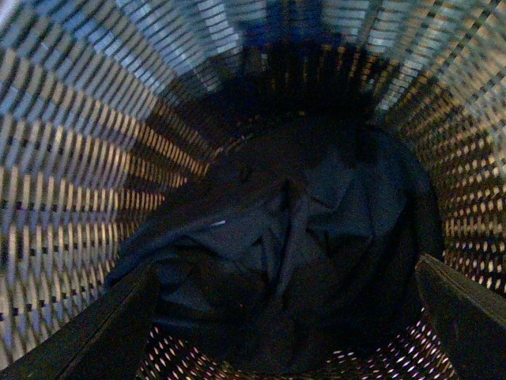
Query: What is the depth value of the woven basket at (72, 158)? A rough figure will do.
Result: 10 inches
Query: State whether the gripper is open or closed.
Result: The gripper is open.
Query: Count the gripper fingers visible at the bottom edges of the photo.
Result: There are two gripper fingers visible.
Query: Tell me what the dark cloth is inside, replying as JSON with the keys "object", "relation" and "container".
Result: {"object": "dark cloth", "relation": "in", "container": "basket"}
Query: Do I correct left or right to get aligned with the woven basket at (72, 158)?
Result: left
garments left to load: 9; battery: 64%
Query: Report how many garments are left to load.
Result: 9 garments
